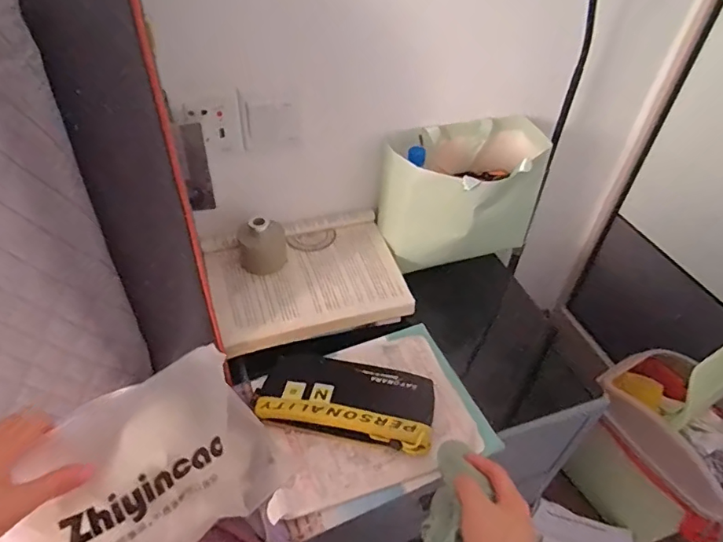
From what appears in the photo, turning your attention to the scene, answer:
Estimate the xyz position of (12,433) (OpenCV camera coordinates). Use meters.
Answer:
(-0.287, 0.133, 0.407)

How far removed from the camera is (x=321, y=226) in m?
0.81

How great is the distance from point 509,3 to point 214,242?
0.55m

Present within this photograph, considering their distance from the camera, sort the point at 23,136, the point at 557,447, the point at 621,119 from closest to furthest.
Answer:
the point at 23,136 → the point at 557,447 → the point at 621,119

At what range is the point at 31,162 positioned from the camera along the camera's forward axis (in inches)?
14.98

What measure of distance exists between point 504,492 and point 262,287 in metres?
0.42

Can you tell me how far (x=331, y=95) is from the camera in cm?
70.5

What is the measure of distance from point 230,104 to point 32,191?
0.31 metres

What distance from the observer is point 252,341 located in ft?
2.18

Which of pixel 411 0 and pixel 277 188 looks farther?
pixel 277 188

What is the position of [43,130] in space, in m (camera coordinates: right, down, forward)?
(-0.243, -0.108, 0.379)

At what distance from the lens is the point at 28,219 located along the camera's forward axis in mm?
400

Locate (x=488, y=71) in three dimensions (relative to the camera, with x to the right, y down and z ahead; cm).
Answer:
(18.9, -29.7, 73.9)

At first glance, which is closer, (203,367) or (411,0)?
(203,367)

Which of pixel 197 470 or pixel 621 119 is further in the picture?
pixel 621 119

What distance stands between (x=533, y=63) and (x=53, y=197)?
654mm

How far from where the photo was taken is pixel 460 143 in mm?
794

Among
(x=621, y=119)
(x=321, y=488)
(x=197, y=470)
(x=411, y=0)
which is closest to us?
(x=197, y=470)

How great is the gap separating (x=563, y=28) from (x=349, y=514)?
2.338ft

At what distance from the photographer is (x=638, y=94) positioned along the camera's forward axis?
0.88m

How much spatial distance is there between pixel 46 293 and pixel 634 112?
95.4cm

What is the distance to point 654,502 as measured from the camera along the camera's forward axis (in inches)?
34.26

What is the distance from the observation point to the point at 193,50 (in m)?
0.58
